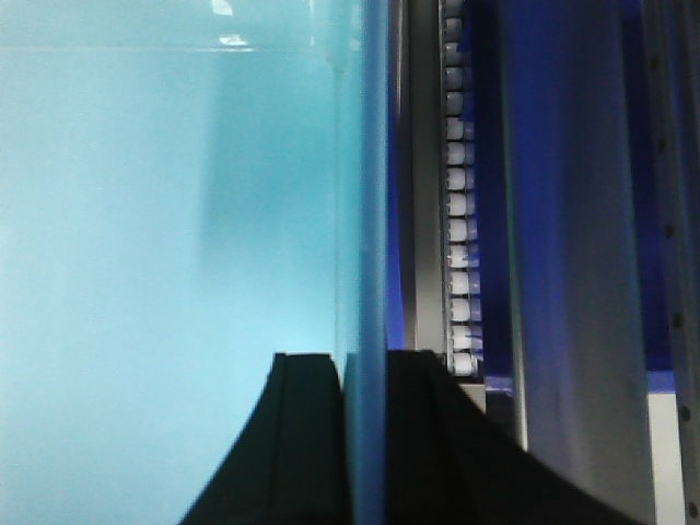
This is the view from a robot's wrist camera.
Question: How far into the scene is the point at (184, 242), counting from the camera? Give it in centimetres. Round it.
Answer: 19 cm

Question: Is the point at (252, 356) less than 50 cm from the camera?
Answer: yes

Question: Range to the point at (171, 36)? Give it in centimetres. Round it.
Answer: 21 cm

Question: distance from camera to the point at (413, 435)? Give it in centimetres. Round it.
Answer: 8 cm

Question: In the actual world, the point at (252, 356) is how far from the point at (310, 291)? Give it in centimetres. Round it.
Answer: 3 cm

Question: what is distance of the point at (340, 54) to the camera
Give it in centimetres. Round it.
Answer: 21 cm

